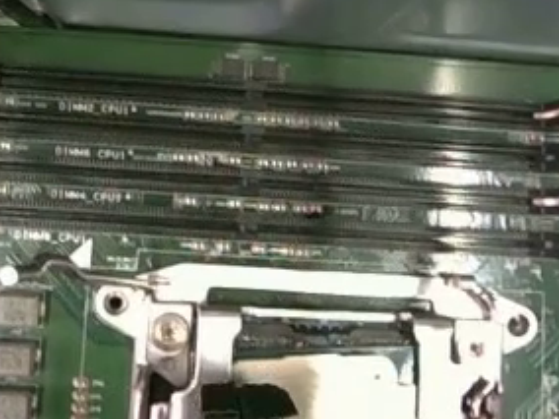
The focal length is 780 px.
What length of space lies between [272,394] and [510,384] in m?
0.06

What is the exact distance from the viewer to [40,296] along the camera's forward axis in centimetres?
17.1

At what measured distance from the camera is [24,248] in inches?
6.87

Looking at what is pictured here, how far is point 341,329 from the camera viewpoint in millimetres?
182

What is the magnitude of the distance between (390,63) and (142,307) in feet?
0.27

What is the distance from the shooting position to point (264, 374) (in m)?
0.18

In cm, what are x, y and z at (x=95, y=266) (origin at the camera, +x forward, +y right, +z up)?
(17.7, -4.2, -1.3)

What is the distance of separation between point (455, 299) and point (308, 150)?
4.8 centimetres

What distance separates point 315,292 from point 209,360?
0.03 metres

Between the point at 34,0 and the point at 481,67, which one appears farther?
the point at 481,67

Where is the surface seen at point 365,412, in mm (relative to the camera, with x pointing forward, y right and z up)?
(180, 18, -44)

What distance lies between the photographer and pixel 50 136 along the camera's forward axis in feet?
0.57

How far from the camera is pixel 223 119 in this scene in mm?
181

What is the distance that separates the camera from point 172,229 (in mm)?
178

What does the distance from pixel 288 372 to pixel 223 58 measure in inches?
2.87

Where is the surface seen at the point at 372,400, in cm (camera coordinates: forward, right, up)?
(18.1, 2.0, -4.2)

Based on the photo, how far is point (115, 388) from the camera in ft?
0.58

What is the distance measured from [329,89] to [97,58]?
0.06 meters

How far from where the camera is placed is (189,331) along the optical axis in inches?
6.93
